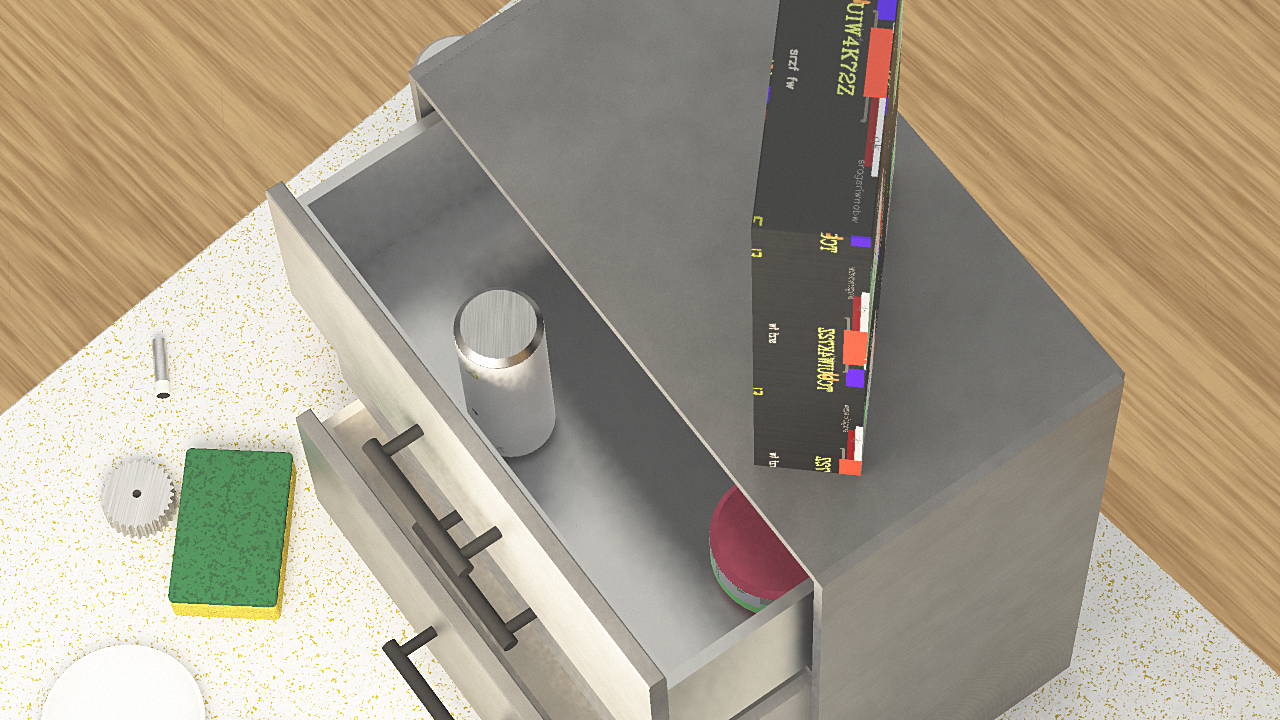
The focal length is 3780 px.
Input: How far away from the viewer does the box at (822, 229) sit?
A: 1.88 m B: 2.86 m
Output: A
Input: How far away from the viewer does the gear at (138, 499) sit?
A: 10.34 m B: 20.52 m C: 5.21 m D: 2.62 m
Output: D
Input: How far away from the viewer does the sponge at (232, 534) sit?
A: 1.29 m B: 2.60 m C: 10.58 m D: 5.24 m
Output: B
